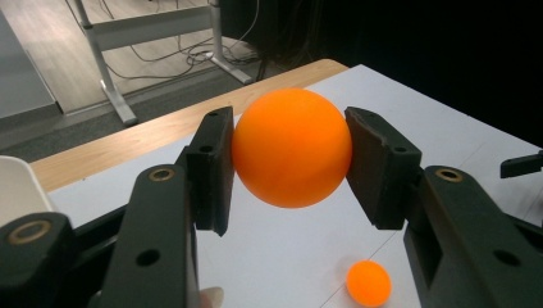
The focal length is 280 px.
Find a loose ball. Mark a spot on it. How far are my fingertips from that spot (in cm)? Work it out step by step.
Where the fingertips would meet: pixel (283, 142), depth ≈ 10.8 cm
Loose ball: pixel (369, 284), depth ≈ 24.8 cm
Forward = object depth - fingertip depth = 24.8 - 10.8 = 14.0 cm
Right of the fingertips ≈ 8.3 cm
Down from the fingertips ≈ 12.1 cm
Total distance = sqrt(forward^2 + right^2 + down^2) = sqrt(14.0^2 + 8.3^2 + 12.1^2) = 20.3 cm
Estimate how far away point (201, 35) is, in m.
2.576
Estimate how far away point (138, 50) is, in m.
2.260
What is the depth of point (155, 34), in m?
1.723
